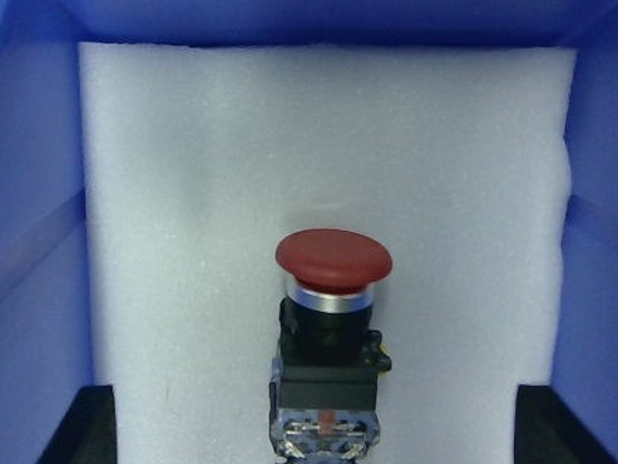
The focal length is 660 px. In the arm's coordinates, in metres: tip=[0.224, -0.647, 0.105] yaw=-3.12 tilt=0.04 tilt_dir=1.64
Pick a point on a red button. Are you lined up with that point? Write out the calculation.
Red button: at (338, 262)
Going straight down, the gripper lands at: (309, 316)
Offset right in the image ≈ 0.009 m
Offset up in the image ≈ 0.018 m
Image right, in the arm's axes = (cos(yaw), sin(yaw)) = (cos(-3.12), sin(-3.12)) = (-1.000, -0.022)
Image up, in the arm's axes = (-sin(yaw), cos(yaw)) = (0.022, -1.000)
Move = offset right × image right + offset up × image up = 0.009 × (-1.000, -0.022) + 0.018 × (0.022, -1.000) = (-0.009, -0.018) m
Goal = tip + move = (0.224, -0.647) + (-0.009, -0.018) = (0.215, -0.665) m
Distance to move = √((-0.009)² + (-0.018)²) = 0.02012 m
Lined up (within 0.02 m)? 0.02012 ≥ 0.02, so no
